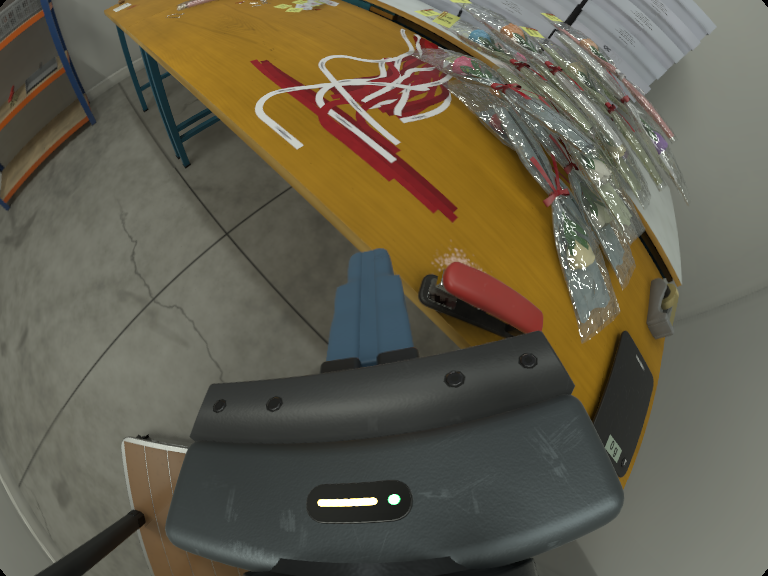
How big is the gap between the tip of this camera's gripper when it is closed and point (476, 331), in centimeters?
20.2

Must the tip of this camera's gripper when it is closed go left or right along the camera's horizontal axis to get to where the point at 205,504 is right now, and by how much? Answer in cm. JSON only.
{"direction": "left", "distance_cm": 3.2}

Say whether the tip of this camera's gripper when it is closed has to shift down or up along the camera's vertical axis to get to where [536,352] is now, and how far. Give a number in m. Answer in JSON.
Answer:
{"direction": "down", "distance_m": 0.023}

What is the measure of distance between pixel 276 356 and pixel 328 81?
84.7 cm

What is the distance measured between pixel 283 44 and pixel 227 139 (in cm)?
96.9

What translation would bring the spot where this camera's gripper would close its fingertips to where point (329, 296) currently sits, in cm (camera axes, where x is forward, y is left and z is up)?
(89.9, 19.7, -3.9)

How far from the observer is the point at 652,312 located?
1.412 ft

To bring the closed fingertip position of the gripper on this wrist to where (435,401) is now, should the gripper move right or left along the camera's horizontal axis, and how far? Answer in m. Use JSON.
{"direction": "right", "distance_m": 0.016}

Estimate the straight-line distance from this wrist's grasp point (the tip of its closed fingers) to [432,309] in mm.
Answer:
170

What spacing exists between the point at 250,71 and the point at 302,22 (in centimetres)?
28.6

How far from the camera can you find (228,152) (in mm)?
1130

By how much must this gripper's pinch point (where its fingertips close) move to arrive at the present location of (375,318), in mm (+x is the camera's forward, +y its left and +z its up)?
(-54, -3, -18)

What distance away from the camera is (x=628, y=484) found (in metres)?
0.69

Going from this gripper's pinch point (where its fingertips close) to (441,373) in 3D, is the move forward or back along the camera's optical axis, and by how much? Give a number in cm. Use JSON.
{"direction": "back", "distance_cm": 9.1}

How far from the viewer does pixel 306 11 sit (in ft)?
1.62

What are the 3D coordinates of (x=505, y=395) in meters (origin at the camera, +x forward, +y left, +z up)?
(0.053, -0.025, -0.022)

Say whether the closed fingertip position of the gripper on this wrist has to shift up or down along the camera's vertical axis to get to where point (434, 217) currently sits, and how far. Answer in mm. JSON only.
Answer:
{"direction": "up", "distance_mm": 80}

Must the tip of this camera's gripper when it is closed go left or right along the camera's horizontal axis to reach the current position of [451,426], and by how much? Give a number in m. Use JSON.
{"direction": "right", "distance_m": 0.019}

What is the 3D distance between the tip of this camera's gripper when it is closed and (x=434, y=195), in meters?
0.25

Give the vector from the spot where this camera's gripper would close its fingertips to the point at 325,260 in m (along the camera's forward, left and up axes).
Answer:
(0.939, 0.221, 0.099)
